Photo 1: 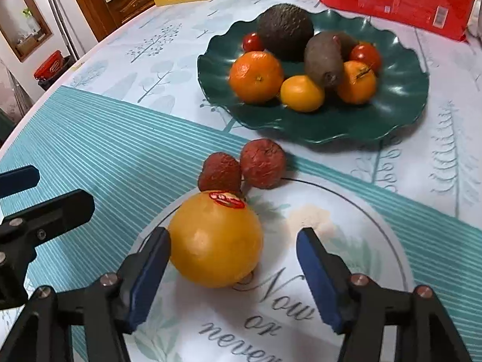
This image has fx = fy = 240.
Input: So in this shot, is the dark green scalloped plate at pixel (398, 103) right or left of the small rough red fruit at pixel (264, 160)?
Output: right
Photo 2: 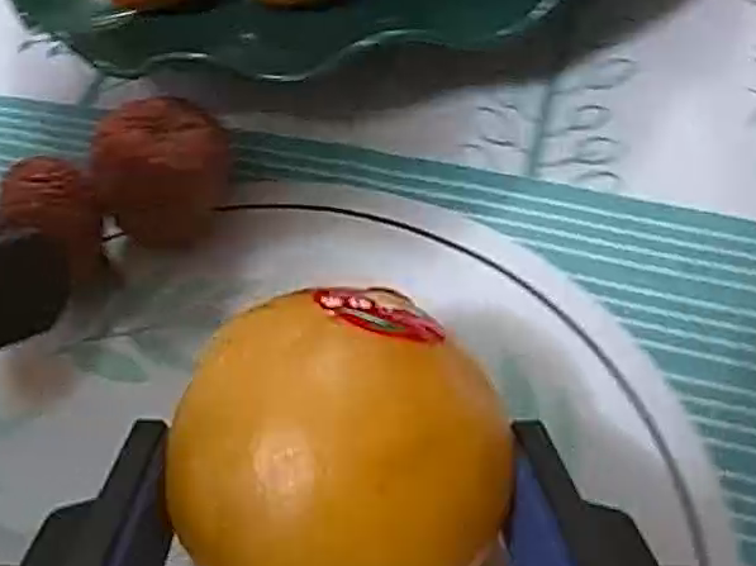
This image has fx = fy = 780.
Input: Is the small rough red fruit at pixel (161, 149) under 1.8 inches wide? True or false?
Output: true
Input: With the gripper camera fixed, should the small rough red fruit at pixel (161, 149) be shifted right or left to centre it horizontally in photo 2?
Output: right
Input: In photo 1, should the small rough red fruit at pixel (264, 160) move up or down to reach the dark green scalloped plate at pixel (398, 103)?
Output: up
